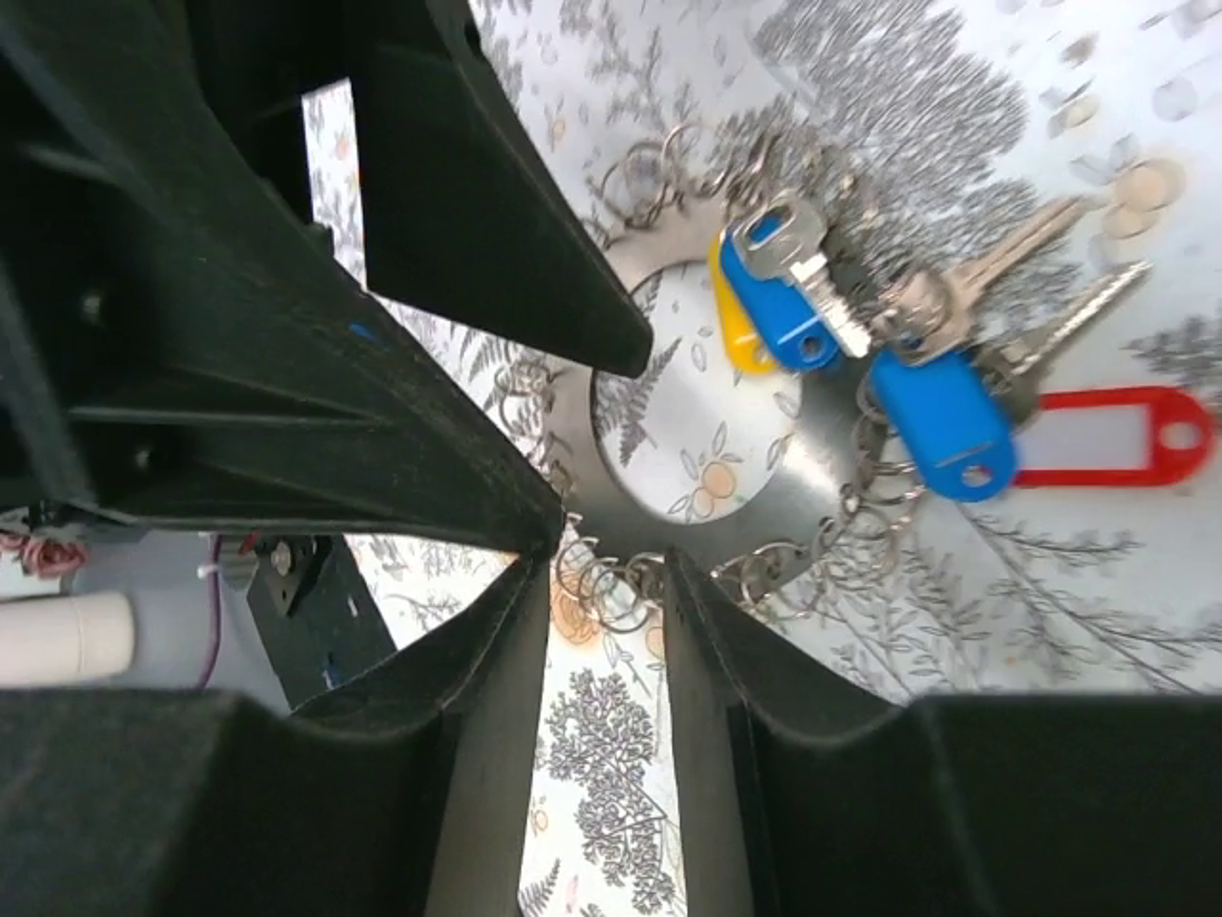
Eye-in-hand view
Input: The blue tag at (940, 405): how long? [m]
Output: Approx. 0.036 metres
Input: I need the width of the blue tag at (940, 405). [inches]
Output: Approx. 0.9 inches
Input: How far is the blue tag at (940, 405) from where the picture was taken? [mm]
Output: Approx. 181 millimetres
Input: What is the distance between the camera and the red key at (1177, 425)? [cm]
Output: Approx. 16.0 centimetres
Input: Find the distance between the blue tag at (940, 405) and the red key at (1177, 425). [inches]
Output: Approx. 1.9 inches
